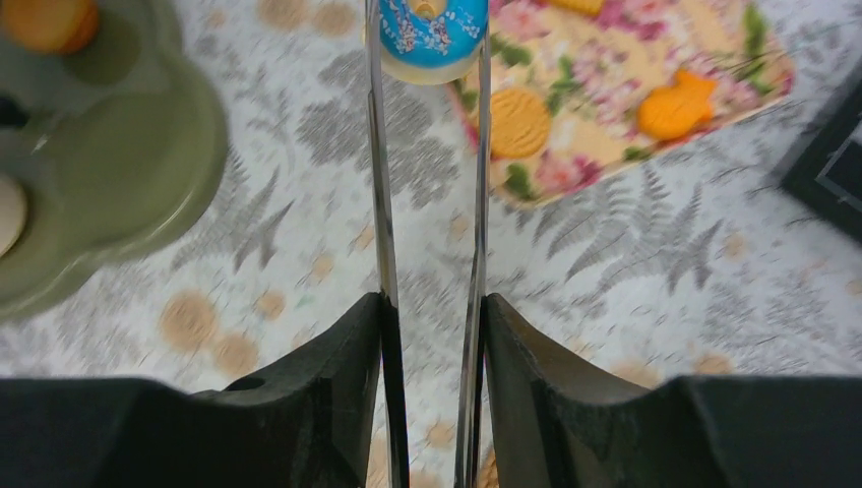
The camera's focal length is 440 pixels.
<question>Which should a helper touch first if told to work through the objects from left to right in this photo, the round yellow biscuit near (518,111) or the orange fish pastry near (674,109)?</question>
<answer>The round yellow biscuit</answer>
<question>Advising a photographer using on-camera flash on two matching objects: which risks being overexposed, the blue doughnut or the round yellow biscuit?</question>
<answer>The blue doughnut</answer>
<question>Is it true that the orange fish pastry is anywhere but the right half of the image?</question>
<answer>No</answer>
